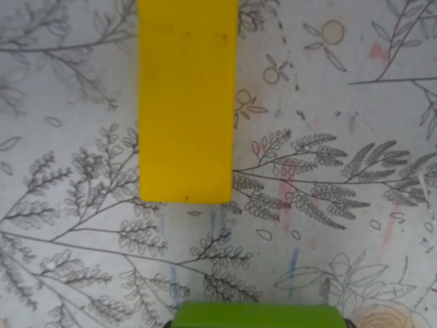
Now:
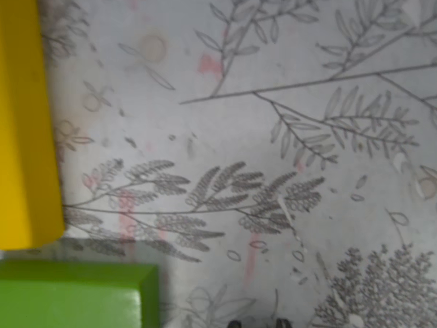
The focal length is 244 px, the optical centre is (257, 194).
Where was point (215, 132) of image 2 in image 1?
[375, 112]
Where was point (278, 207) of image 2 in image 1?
[418, 183]
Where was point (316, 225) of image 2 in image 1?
out of view
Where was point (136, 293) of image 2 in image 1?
moved
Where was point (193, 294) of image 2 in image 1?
[335, 259]
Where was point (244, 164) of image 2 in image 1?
[395, 142]
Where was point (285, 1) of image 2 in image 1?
out of view
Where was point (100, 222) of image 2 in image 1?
[261, 188]
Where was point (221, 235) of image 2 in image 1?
[367, 205]
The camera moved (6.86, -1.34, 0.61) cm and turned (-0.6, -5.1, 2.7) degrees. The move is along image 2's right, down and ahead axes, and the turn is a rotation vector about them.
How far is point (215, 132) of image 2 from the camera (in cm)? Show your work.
In image 1: (375, 112)
Lens distortion: small, but non-square pixels can throw off triangulation
Depth by eye ≈ 8.6 cm
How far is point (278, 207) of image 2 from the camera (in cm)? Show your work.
In image 1: (418, 183)
Lens distortion: small
Corrected for the turn = (418, 183) rotated by (0.6, 5.1, -2.7) degrees = (451, 171)
Shift in x = 451 - 278 = 173 px
Pixels from centre = 451 - 257 = 194 px
Depth = (focal length * move right - pixels from centre * move ahead) / shift = (244 * 6.86 - 194 * 0.61) / 173 = (1673.84 - 118.34) / 173 = 1555.5 / 173 = 9.0 cm
